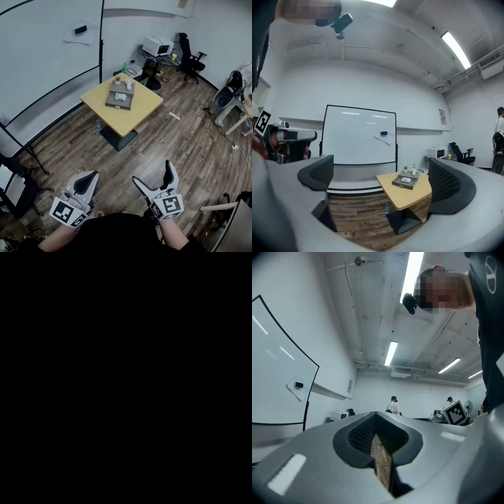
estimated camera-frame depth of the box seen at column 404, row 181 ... 67.1 cm
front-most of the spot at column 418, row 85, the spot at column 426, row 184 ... the spot at column 426, row 184
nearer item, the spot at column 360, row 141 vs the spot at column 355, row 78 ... the spot at column 360, row 141
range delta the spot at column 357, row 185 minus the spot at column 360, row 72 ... -29.9 cm
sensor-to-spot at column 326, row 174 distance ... 8.6 cm
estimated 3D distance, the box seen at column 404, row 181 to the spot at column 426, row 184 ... 24.2 cm
